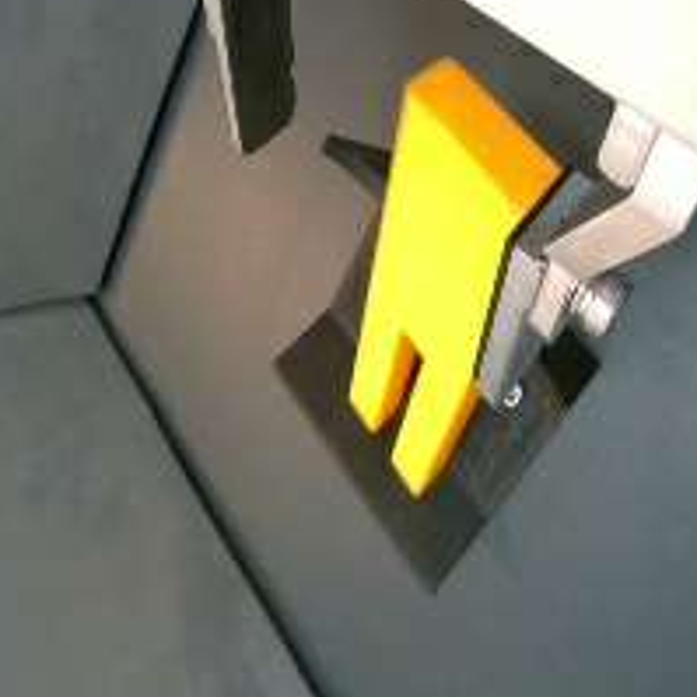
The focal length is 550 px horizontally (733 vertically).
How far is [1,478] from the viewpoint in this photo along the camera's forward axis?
38.5cm

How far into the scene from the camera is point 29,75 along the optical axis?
13.75 inches

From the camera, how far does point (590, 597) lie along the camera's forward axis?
254mm

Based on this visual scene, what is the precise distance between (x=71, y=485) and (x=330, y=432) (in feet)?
0.71

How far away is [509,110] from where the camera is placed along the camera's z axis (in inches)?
9.89

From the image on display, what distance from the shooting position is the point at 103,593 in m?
0.36

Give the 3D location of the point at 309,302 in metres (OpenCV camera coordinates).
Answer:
(-0.023, -0.020, 0.322)

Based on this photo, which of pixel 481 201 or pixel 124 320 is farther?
pixel 124 320

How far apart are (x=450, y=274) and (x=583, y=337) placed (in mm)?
99

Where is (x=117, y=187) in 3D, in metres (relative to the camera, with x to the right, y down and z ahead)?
(-0.165, -0.086, 0.385)

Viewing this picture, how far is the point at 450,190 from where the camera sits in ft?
0.53

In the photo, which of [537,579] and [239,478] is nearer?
[537,579]

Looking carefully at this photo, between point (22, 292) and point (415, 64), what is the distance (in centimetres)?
33.0

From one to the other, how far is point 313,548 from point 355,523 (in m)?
0.04

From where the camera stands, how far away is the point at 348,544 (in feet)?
1.07

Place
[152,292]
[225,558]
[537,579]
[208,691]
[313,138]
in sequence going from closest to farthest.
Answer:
[537,579]
[313,138]
[208,691]
[225,558]
[152,292]

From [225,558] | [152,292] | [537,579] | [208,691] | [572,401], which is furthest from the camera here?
[152,292]

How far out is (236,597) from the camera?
35.7 cm

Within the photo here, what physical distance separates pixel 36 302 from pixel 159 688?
0.24 m

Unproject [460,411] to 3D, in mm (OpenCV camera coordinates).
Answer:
(43, 18, 212)

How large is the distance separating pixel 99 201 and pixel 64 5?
0.325 ft

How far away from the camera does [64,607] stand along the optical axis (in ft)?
1.17

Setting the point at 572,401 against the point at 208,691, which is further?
the point at 208,691
